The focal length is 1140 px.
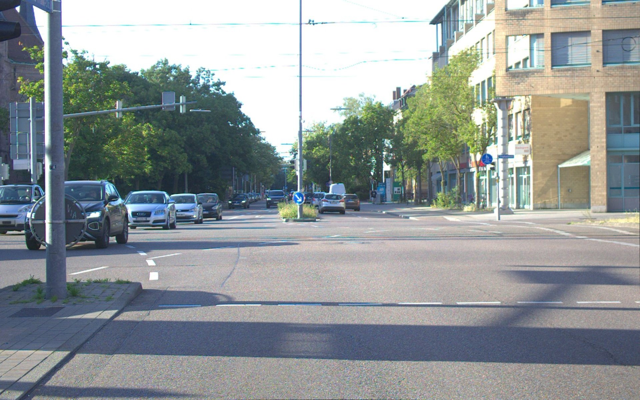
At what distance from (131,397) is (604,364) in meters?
3.85

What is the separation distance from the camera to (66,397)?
8058 mm

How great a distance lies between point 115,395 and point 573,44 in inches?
2381

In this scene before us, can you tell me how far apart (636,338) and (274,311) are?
404 centimetres

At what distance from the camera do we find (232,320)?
1230 cm

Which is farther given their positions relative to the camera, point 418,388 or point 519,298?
point 519,298

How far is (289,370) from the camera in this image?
30.0 feet

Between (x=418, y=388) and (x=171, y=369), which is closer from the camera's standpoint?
(x=418, y=388)

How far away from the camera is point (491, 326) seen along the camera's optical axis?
11485 millimetres

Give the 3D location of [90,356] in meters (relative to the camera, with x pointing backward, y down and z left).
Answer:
(-9.72, 1.36, 1.94)

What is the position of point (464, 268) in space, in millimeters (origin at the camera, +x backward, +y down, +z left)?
(-18248, 1151, -2350)

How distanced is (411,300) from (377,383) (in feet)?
18.1

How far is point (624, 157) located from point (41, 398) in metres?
60.5

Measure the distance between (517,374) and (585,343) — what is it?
1.86 metres

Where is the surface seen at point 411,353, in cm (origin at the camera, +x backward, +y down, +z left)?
(-992, 135, -81)

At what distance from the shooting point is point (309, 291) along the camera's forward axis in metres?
15.0

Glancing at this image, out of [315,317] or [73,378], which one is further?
[315,317]

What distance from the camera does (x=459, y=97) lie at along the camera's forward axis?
3018 inches

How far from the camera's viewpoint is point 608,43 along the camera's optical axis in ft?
212

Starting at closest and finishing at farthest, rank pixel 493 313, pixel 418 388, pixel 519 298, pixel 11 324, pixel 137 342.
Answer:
pixel 418 388 → pixel 137 342 → pixel 11 324 → pixel 493 313 → pixel 519 298

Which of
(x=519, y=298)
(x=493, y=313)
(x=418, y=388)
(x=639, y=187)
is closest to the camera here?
(x=418, y=388)

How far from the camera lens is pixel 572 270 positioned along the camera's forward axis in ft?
58.8

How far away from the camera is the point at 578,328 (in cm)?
1144
